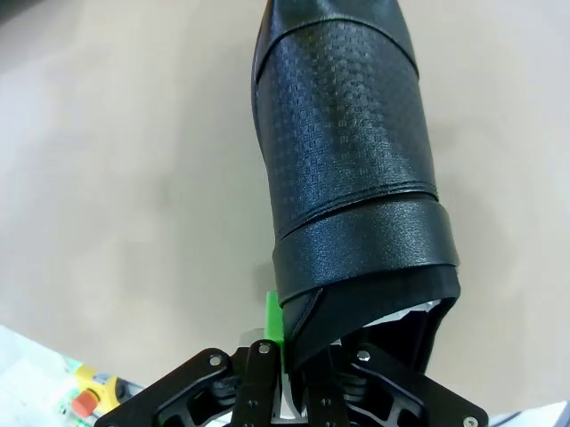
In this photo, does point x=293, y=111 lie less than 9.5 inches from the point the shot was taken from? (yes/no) Yes.
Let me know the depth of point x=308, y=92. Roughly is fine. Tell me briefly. Close to 4 inches.
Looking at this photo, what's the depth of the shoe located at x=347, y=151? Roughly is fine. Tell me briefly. Close to 4 inches.
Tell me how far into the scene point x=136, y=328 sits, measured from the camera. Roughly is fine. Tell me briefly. Estimated at 10 inches.
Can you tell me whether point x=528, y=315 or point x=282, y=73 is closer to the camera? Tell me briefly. Point x=282, y=73 is closer to the camera.
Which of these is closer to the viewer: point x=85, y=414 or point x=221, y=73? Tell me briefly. Looks like point x=221, y=73.
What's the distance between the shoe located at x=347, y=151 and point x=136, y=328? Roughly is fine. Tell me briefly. 10 inches
